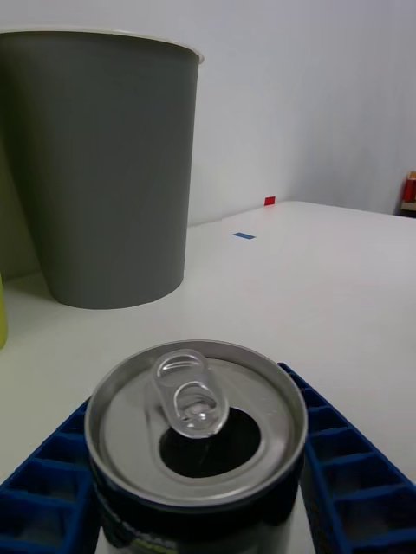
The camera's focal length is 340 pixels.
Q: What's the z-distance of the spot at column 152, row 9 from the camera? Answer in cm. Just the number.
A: 45.0
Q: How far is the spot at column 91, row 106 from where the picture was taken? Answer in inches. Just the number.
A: 10.0
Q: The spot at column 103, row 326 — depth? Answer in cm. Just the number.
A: 31.1
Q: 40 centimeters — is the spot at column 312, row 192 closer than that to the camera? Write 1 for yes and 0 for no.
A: 0
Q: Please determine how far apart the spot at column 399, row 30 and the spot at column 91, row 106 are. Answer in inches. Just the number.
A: 47.5
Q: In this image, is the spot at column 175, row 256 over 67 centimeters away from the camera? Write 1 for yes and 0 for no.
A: 0
